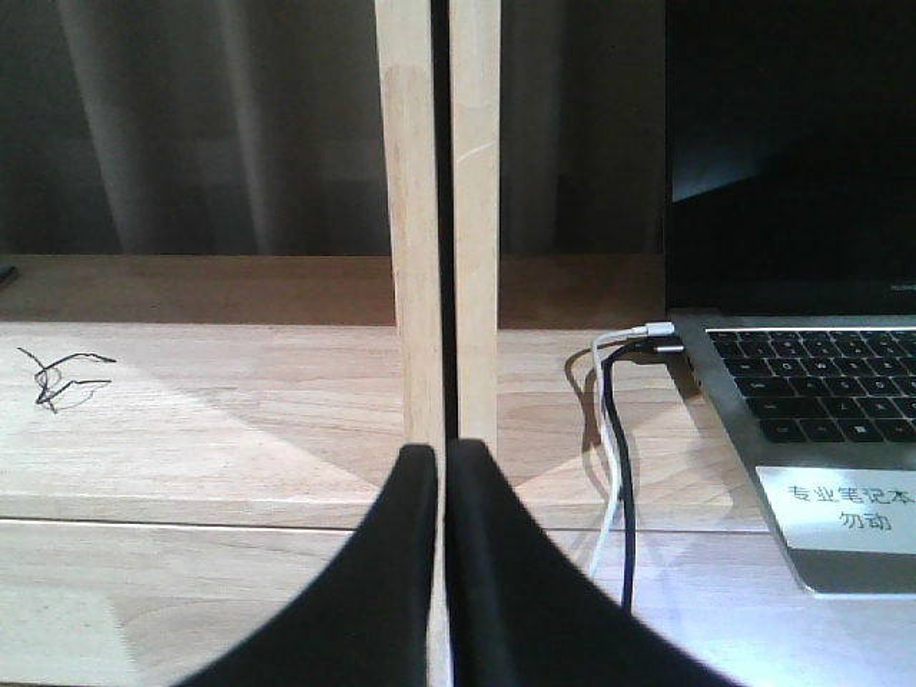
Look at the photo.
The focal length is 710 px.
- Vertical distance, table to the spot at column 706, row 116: 14 centimetres
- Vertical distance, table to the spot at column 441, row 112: 18 centimetres
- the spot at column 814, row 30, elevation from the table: 19 centimetres
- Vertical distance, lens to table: 23 centimetres
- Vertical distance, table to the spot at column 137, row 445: 0 centimetres
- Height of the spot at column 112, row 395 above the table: 0 centimetres
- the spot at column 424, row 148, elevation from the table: 17 centimetres
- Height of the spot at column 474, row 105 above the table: 18 centimetres
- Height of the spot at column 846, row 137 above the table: 13 centimetres
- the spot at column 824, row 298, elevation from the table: 2 centimetres
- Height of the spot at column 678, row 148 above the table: 12 centimetres
